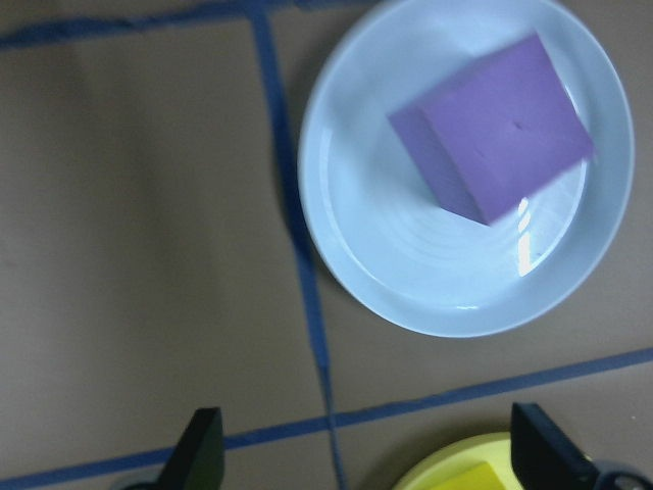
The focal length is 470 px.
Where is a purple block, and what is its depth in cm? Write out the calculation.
Location: (491, 135)
Edges: (425, 178), (565, 92)
Apparent size = sqrt((565 - 425)^2 + (178 - 92)^2) = 164 px
Actual size: about 7.8 cm
Depth = focal length * actual size / apparent size = 470 * 7.8 / 164 = 22.4 cm
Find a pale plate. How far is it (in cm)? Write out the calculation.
Location: (439, 273)
Edges: (299, 168), (633, 168)
Apparent size = 633 - 299 = 334 px
Actual size: about 19.4 cm
Depth = focal length * actual size / apparent size = 470 * 19.4 / 334 = 27.3 cm
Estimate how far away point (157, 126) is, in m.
0.25
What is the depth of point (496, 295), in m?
0.29
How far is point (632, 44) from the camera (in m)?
0.27
